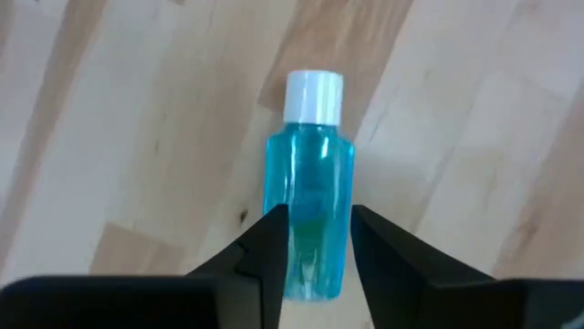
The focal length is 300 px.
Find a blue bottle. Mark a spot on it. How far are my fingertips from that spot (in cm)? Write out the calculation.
Where the fingertips would meet: pixel (321, 216), depth ≈ 10.9 cm
Blue bottle: pixel (310, 219), depth ≈ 11.2 cm
Forward = object depth − fingertip depth = 11.2 − 10.9 = 0.3 cm
Right of the fingertips ≈ -0.4 cm
Down from the fingertips ≈ 0.2 cm
Straight-line distance = √(forward² + right² + down²) = √(0.3² + (-0.4)² + 0.2²) = 0.5 cm
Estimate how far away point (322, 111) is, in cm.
11.1
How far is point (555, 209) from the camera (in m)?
0.140
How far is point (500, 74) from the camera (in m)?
0.133
